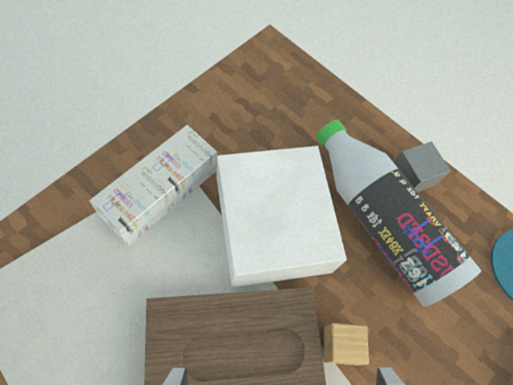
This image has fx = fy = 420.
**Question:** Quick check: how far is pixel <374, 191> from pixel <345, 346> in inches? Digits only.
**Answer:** 5.6

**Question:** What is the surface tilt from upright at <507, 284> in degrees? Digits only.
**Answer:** 89

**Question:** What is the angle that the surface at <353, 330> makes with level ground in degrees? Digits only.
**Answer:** 0

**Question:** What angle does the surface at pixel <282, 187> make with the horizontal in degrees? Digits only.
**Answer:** 0

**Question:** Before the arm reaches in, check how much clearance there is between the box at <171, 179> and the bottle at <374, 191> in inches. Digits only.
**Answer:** 4.3

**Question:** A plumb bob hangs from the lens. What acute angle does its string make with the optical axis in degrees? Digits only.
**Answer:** 25

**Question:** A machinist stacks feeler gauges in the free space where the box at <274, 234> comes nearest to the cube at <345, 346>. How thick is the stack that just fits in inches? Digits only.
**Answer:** 1.9

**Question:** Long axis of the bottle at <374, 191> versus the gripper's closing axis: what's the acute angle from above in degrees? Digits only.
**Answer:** 58

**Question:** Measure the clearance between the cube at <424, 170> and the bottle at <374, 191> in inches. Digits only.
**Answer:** 0.5

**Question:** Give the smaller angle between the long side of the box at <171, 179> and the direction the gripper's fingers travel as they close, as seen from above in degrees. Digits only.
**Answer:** 46

